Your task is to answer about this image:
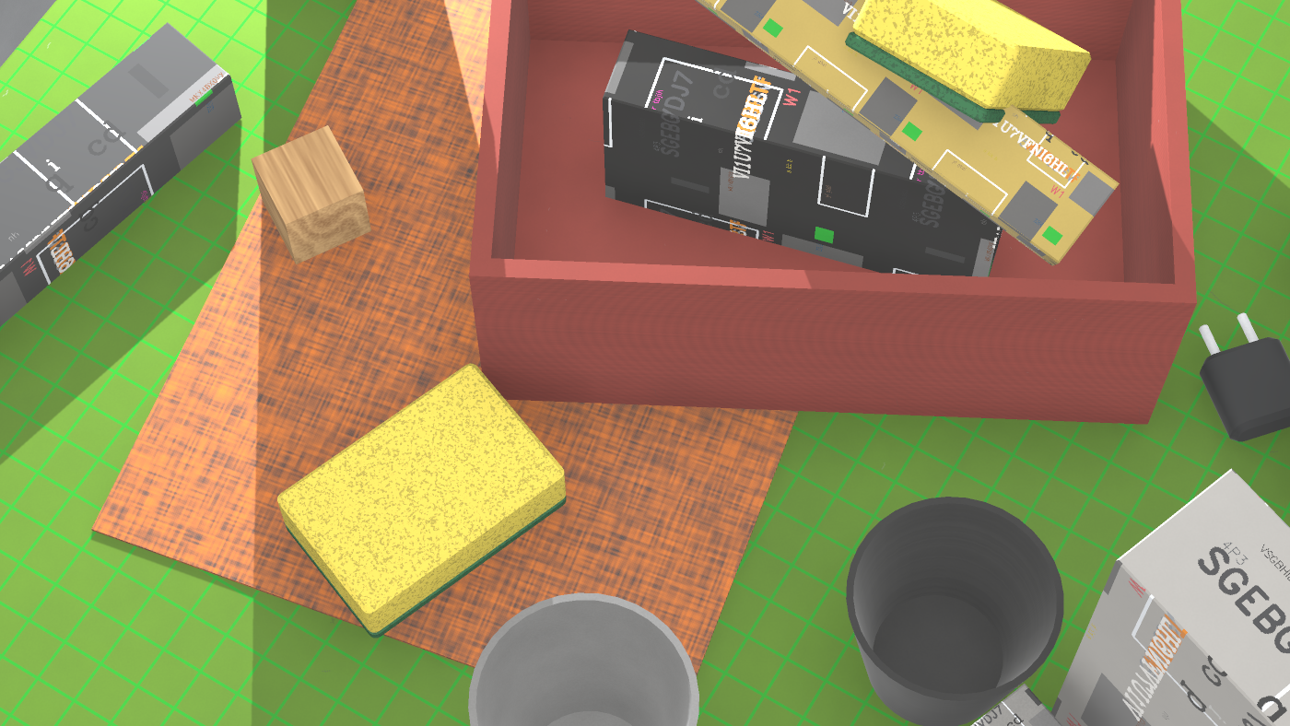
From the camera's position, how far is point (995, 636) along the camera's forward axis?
45.24 inches

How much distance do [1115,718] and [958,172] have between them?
9.17 inches

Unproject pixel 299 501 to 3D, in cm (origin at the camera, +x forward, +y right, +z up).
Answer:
(114.3, -14.9, -6.0)

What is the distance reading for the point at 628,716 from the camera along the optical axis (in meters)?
1.125

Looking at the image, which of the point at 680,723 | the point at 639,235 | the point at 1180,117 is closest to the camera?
the point at 680,723

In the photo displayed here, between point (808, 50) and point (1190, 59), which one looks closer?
point (808, 50)

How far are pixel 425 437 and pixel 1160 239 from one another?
329 mm

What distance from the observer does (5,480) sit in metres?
1.187

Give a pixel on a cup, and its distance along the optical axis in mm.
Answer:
(952, 608), 1155 mm

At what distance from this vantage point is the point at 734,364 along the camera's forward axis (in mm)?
1158

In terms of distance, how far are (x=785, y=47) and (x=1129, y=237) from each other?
20.9cm

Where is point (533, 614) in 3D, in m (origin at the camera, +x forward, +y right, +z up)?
(1.049, -0.044, -0.100)

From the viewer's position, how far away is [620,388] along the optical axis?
118.5cm

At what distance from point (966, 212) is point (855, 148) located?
5.6 cm

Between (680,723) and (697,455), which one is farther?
(697,455)

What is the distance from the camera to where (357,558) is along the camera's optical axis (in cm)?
113.2

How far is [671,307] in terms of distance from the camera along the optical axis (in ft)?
3.646

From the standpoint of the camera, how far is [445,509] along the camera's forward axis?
1.141 metres

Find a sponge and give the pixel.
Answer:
(423, 499)
